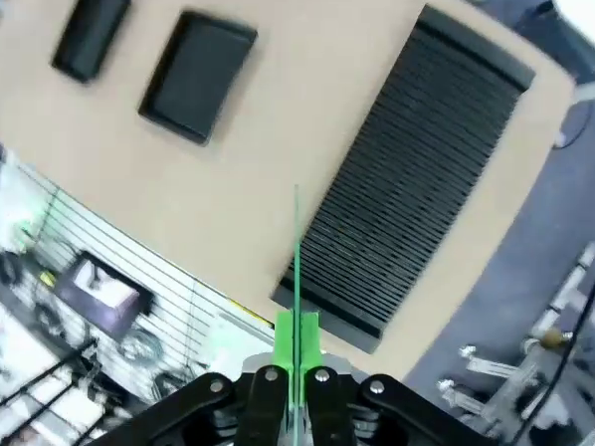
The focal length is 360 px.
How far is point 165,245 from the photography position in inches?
23.23

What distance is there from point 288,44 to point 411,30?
0.180 metres

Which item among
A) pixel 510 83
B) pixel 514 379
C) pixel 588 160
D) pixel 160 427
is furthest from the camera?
pixel 514 379

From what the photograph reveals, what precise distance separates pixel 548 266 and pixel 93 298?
1.739m

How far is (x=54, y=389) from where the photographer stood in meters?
0.873

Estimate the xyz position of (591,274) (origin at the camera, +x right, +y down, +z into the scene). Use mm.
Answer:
(1428, 231, 1279)

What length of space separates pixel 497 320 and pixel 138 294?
1.491 m

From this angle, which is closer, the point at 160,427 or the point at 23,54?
the point at 160,427

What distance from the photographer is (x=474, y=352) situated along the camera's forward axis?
144.5cm

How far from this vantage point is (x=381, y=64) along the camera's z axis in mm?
464

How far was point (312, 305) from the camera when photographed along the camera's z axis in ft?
1.680

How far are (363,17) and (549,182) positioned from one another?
128.4 cm

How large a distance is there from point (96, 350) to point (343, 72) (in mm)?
938

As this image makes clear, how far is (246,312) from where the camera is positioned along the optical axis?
0.737m

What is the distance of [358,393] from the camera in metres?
0.096

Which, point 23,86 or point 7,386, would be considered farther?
point 7,386

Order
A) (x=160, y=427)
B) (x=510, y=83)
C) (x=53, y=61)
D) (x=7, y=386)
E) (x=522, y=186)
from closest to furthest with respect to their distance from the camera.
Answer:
1. (x=160, y=427)
2. (x=510, y=83)
3. (x=522, y=186)
4. (x=53, y=61)
5. (x=7, y=386)

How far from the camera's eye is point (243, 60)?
0.471m

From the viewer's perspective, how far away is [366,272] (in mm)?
507

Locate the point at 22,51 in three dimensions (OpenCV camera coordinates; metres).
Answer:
(-0.629, -0.405, 0.567)

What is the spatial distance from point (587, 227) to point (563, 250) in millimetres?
171

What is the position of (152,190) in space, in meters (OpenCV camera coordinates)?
(-0.248, -0.057, 0.573)

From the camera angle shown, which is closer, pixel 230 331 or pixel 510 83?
pixel 510 83
